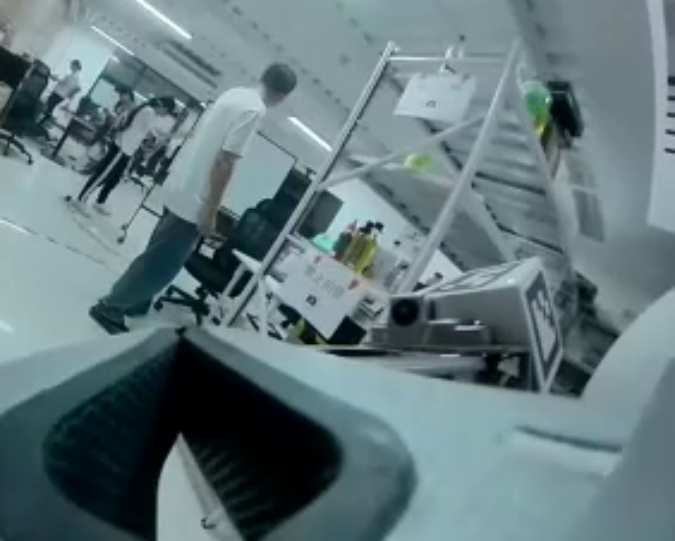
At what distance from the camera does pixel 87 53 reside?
2973 mm

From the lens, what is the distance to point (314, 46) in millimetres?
3594

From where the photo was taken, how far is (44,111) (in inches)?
112.91

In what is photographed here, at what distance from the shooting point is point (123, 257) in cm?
270.6

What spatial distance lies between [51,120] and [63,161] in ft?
1.764

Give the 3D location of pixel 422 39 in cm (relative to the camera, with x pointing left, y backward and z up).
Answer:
(-83.8, -276.0, 181.3)

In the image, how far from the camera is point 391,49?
4.985 ft

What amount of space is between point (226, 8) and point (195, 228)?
326.6 cm

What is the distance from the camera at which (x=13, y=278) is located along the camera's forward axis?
1.456 m

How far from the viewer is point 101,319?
1.797m

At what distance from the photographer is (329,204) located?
4.745 metres

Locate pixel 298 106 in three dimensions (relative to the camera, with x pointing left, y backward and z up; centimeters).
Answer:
(39.9, -432.8, 204.3)

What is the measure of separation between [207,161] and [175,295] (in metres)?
1.474

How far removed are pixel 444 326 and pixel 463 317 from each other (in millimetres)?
12

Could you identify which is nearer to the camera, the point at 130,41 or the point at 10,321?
the point at 10,321

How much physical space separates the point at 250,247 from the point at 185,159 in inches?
43.75

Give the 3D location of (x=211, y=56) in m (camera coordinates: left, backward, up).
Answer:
(1.409, -3.782, 2.645)

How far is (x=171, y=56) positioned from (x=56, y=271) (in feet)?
10.418

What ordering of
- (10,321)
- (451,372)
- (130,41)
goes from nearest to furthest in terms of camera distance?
(451,372) < (10,321) < (130,41)

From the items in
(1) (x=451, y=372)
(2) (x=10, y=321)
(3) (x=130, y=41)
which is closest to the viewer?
(1) (x=451, y=372)

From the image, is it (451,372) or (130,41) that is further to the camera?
(130,41)

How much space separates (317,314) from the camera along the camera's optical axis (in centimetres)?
133.8
